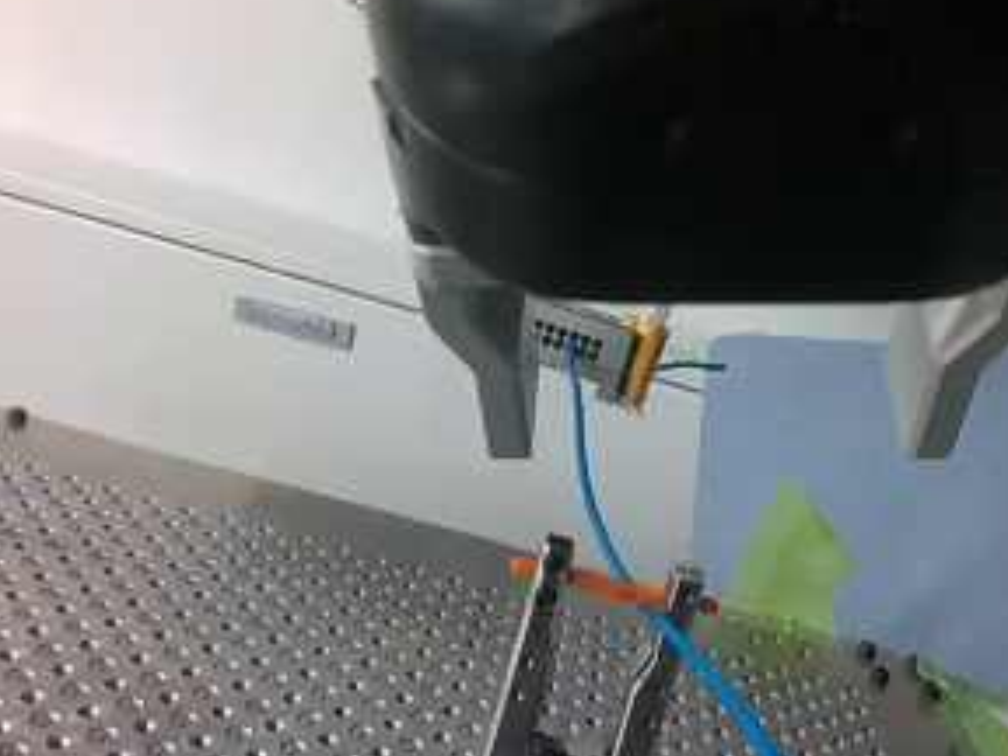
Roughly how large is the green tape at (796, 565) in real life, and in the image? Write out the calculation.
Actual span ~ 7.6 cm
Edges: (778, 626), (812, 505)
Span in pixels = sqrt((812 - 778)**2 + (626 - 505)**2) = 126 px
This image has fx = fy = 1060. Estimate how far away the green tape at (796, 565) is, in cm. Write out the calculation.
Distance from the camera = focal length * actual span / span in pixels = 1060 * 7.6 / 126 = 63.9 cm
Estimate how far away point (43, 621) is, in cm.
41.9
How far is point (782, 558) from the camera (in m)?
0.637
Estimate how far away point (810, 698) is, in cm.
54.8
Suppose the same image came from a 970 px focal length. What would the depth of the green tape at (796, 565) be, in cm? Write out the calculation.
Distance from the camera = focal length * actual span / span in pixels = 970 * 7.6 / 126 = 58.5 cm
